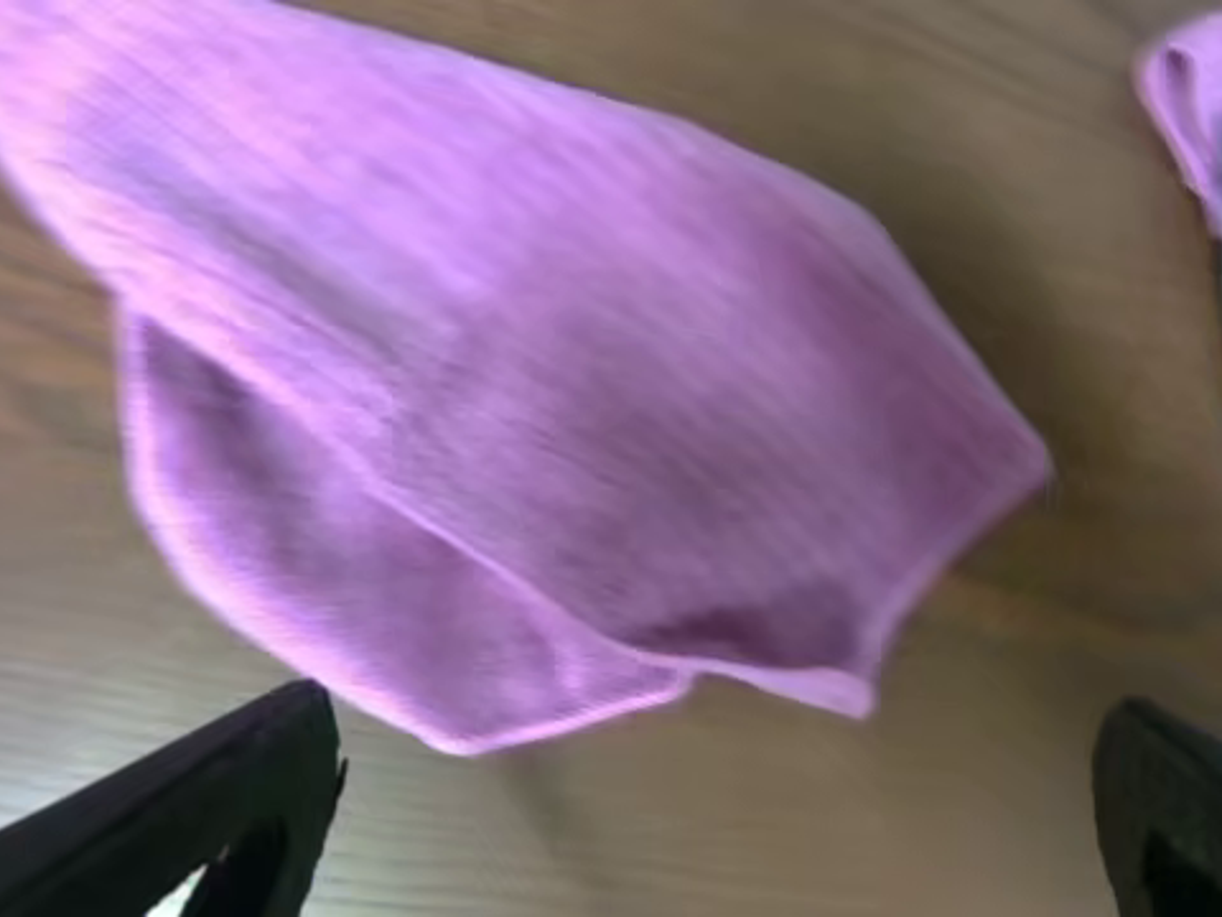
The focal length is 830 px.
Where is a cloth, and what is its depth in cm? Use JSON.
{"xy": [579, 441], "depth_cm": 23.6}
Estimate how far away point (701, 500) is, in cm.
24.3
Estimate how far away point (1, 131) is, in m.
0.211
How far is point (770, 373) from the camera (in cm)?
25.7
